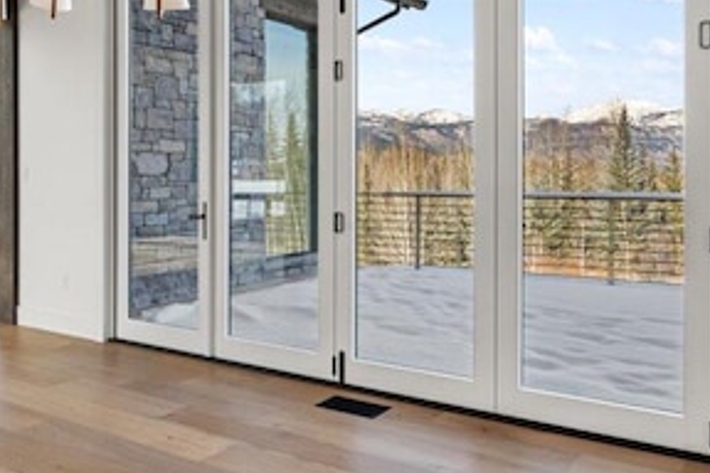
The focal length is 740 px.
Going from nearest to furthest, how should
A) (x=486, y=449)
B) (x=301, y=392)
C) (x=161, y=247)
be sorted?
(x=486, y=449)
(x=301, y=392)
(x=161, y=247)

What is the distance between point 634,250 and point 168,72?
3113mm

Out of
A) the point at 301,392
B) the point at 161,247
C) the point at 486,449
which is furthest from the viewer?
the point at 161,247

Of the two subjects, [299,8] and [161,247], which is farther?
[161,247]

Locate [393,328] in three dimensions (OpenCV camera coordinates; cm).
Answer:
(21, 50, 413)

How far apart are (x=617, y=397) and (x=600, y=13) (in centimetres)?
175

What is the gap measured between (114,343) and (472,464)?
302cm

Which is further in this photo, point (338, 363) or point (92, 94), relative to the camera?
point (92, 94)

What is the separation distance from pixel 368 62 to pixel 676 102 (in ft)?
5.17

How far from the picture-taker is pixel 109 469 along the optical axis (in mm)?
3058

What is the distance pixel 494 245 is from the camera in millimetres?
3589

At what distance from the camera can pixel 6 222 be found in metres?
5.72

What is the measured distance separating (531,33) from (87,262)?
11.5 feet

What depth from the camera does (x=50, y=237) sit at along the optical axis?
5512 mm

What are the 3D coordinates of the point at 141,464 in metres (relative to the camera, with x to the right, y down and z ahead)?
(-0.88, 0.93, 3.11)

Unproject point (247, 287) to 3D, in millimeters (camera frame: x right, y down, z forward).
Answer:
(-671, 303, 4626)

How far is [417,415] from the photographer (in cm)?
374

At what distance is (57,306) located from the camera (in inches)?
218

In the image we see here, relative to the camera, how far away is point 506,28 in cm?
347

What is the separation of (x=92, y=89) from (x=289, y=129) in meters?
1.73

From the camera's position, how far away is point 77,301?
213 inches

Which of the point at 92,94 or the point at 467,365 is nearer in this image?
the point at 467,365

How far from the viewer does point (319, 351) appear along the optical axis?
4.26 meters
